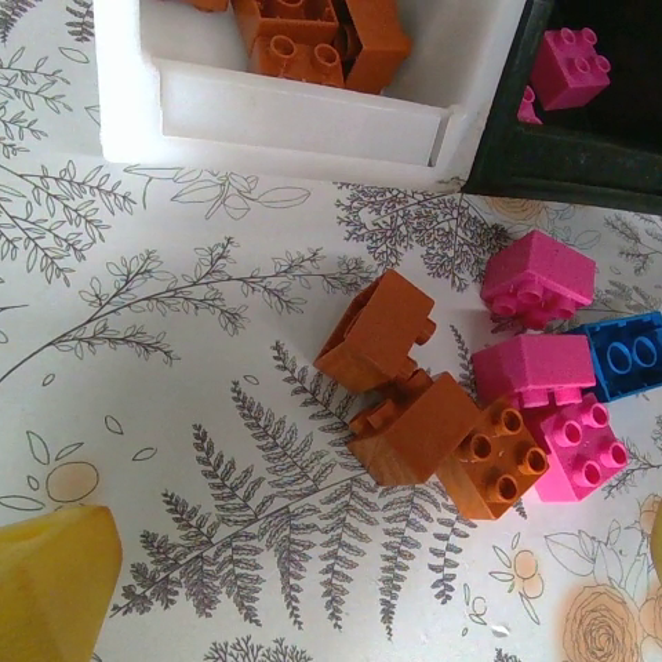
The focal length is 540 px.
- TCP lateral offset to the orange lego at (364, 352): 0.005 m left.
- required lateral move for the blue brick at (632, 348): Right.
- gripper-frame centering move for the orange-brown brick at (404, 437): 0.007 m right, 0.026 m down.
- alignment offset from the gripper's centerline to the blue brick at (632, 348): 0.105 m right, 0.031 m down.
